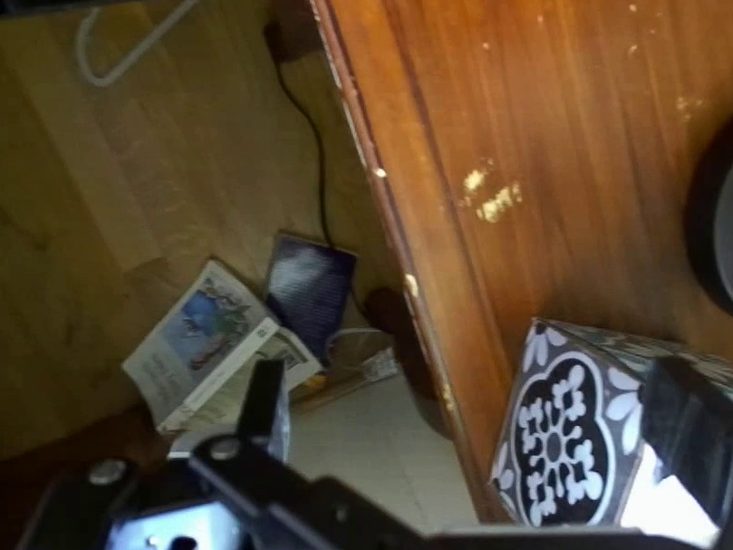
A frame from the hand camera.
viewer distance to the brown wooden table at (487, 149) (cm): 36.1
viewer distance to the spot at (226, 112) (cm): 86.9
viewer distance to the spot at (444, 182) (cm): 36.0
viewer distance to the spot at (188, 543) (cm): 11.3
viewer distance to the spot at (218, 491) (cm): 10.4
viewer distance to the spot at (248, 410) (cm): 12.8
